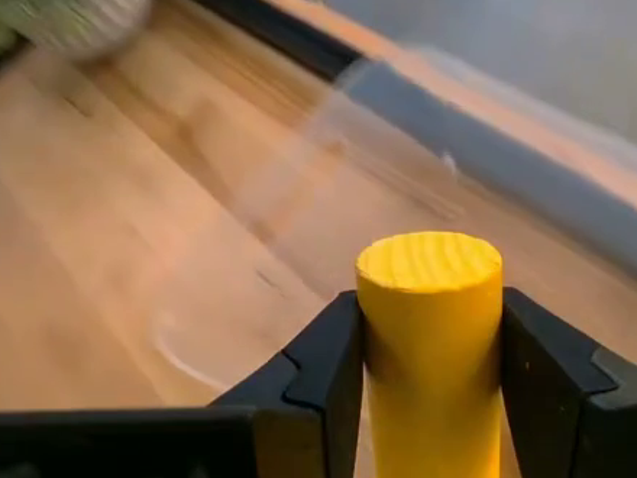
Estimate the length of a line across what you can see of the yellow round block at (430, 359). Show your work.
Real size ≈ 2.5 cm
Edges: (367, 360), (496, 359)
Apparent size = √((496 − 367)² + (360 − 359)²) = 129 px
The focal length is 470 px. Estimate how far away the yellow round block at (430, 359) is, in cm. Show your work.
Depth = focal length × real size ÷ apparent size = 470 × 2.5 ÷ 129 = 9.1 cm
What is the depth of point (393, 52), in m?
0.273
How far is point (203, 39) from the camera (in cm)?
33.6
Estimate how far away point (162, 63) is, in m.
0.336
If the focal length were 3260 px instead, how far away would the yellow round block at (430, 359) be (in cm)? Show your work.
Depth = focal length × real size ÷ apparent size = 3260 × 2.5 ÷ 129 = 63.2 cm
